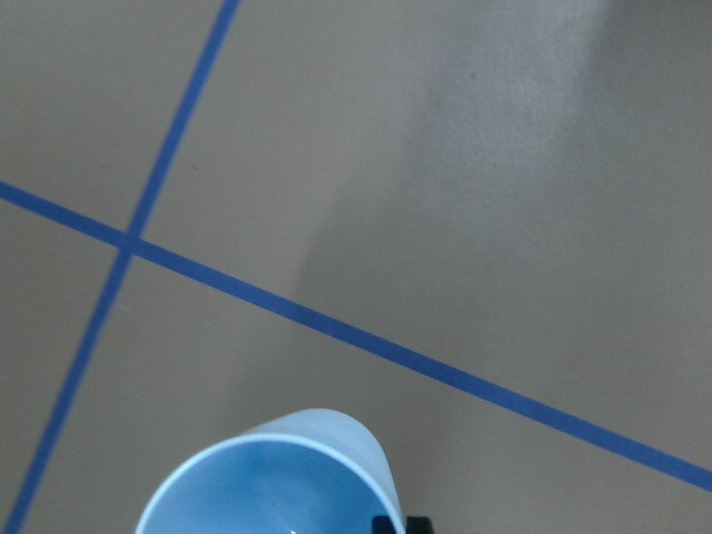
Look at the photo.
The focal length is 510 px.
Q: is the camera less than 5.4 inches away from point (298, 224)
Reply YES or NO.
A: NO
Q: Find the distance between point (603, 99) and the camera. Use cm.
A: 29.2 centimeters.
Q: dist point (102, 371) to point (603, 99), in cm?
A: About 33.2 centimeters, straight-line.
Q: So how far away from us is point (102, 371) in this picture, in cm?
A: Approximately 30.6 centimeters.
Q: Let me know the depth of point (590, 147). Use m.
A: The depth is 0.291 meters.
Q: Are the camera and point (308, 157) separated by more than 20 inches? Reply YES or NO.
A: NO
